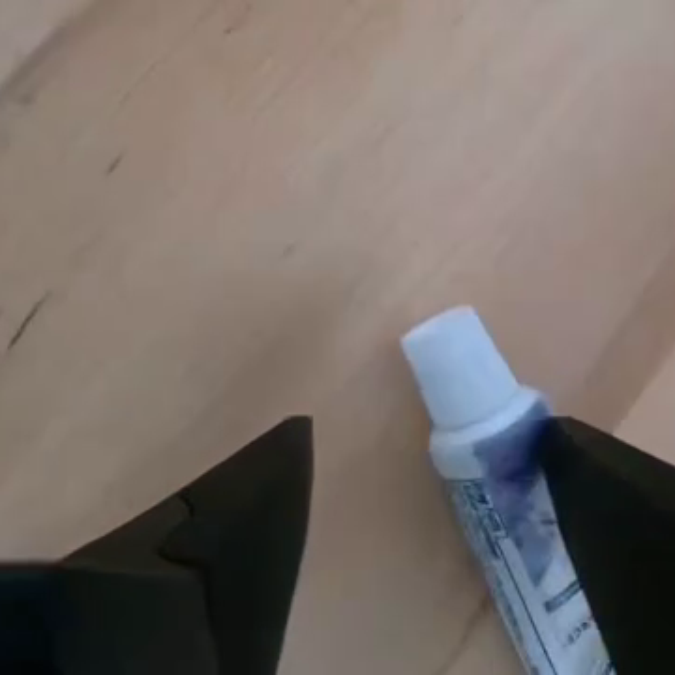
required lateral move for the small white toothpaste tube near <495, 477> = right
